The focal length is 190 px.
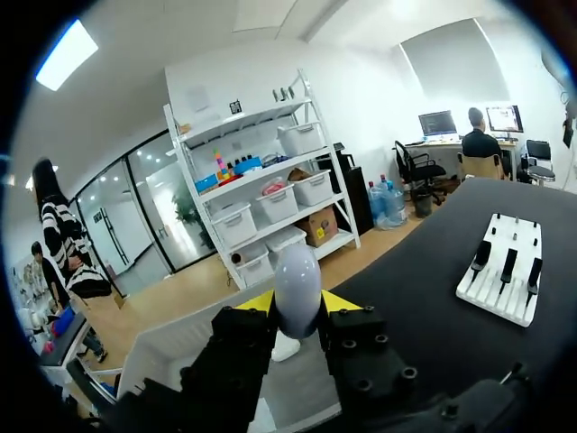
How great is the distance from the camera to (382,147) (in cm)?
222.7

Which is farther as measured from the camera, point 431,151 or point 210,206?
point 431,151

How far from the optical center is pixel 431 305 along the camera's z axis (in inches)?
8.23

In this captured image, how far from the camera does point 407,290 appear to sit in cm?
26.1

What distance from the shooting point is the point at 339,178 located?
157.2 cm

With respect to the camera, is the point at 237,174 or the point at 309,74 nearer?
the point at 237,174

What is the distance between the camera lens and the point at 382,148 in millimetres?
2225

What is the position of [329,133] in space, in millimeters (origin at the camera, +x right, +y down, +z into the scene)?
(360, -970, 1962)

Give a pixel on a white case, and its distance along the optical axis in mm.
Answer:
(298, 273), 85 mm

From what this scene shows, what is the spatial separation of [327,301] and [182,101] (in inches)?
86.07

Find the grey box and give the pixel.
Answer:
[155,349]

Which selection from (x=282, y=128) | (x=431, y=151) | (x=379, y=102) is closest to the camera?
(x=282, y=128)

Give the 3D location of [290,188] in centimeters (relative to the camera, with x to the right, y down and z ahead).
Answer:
(-5.0, -23.3, 140.7)

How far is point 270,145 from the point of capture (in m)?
1.767

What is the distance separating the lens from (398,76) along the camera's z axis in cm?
214.5

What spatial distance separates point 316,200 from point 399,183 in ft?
5.321

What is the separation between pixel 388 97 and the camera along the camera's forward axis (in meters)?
2.142

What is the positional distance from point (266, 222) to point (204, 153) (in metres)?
0.912

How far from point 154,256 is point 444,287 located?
363.9 cm
